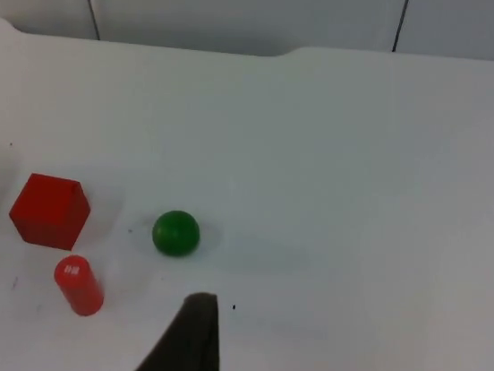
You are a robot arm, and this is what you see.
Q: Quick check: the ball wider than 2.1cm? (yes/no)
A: yes
